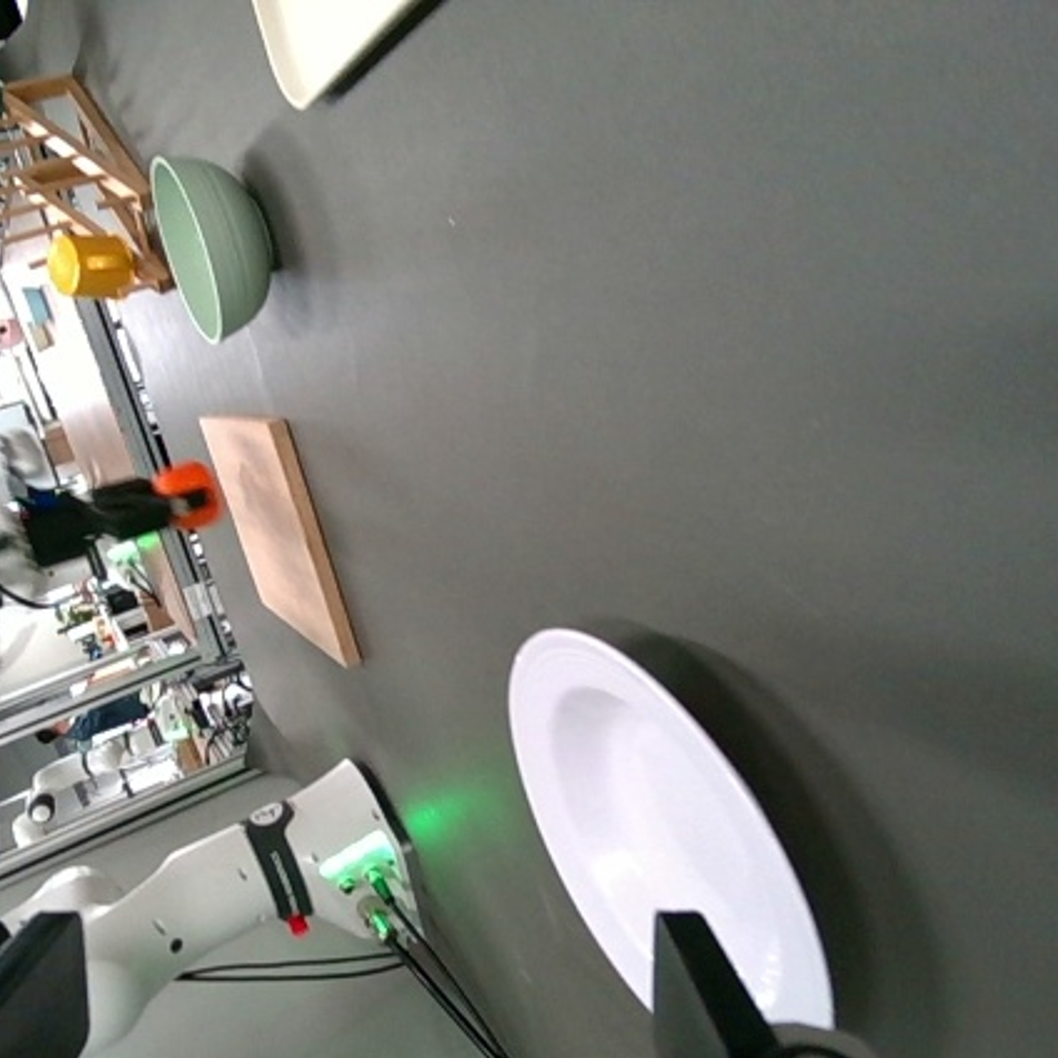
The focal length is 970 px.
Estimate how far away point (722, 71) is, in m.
0.277
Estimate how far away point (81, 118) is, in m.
1.141
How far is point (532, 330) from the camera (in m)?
0.423
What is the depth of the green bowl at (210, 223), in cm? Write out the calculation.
Real span ≈ 11.6 cm
Edges: (188, 158), (243, 323)
Span in pixels = sqrt((243 - 188)^2 + (323 - 158)^2) = 174 px
Distance from the camera = focal length * real span / span in pixels = 970 * 11.6 / 174 = 64.7 cm
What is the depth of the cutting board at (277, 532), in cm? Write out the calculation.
Real span ≈ 24.1 cm
Edges: (242, 418), (312, 642)
Span in pixels = sqrt((312 - 242)^2 + (642 - 418)^2) = 235 px
Distance from the camera = focal length * real span / span in pixels = 970 * 24.1 / 235 = 99.5 cm
